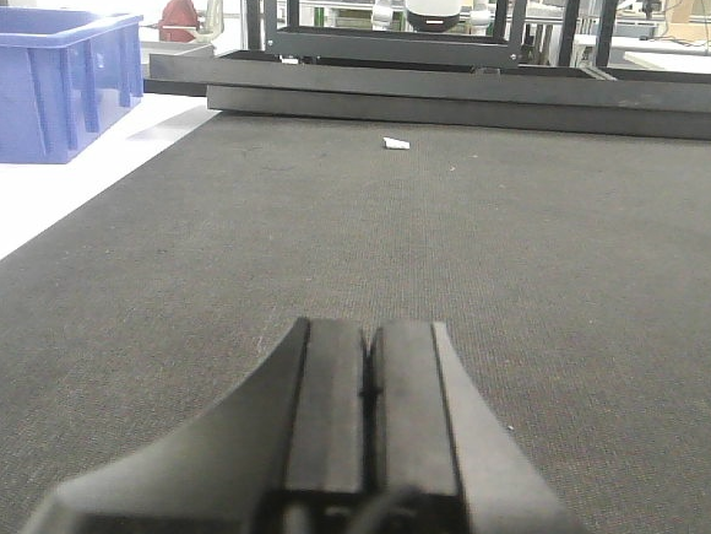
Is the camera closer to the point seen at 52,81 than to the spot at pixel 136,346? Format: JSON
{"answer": false}
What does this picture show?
It shows a gripper's view across a nearly empty dark grey work surface in what looks like a workshop or lab.
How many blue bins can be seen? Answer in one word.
One
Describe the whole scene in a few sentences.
A pair of gripper fingers points out over a wide, mostly bare dark grey surface, with a small white object lying near its far side. A blue plastic bin stands on a white surface at the left. Behind are dark metal frames, some white equipment and cluttered work tables.
